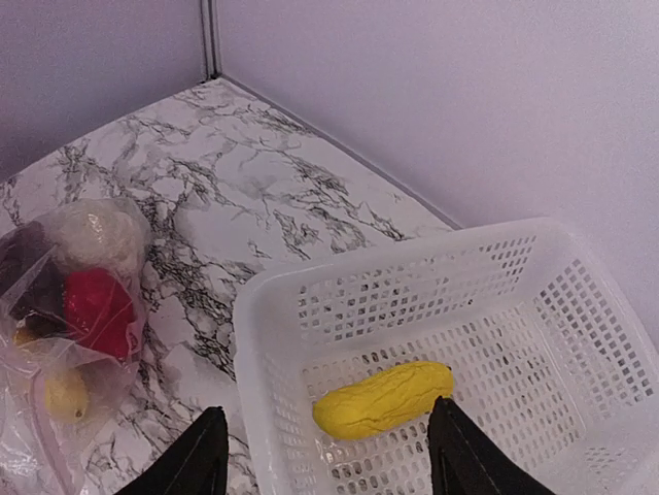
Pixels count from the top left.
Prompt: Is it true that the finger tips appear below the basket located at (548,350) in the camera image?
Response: yes

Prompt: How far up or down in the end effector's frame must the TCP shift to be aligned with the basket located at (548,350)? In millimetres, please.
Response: down 162 millimetres

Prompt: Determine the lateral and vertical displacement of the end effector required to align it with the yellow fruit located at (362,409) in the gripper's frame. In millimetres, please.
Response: right 31 millimetres; down 130 millimetres

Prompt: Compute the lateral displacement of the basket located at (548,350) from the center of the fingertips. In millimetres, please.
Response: right 254 millimetres

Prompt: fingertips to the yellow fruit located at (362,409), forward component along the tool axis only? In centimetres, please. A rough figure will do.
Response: approx. 10 centimetres

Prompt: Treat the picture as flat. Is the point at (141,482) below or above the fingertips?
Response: below

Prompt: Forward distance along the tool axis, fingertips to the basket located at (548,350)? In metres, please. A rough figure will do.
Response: approx. 0.18 metres

